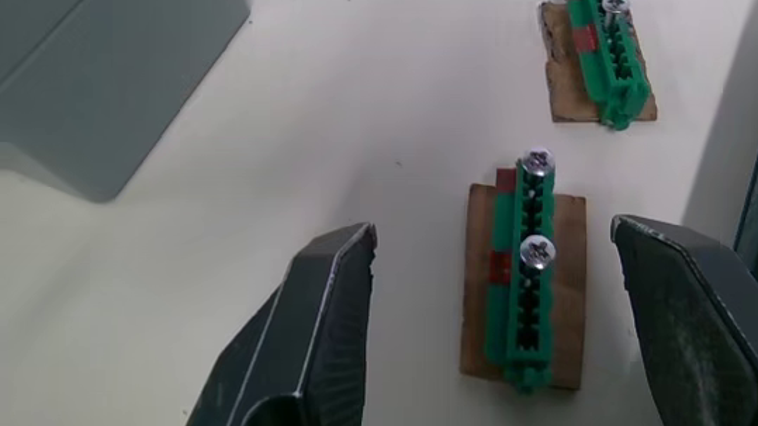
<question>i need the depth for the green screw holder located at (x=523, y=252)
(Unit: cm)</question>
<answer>11.0 centimeters</answer>
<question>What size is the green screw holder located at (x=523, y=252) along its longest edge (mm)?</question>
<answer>49 millimeters</answer>
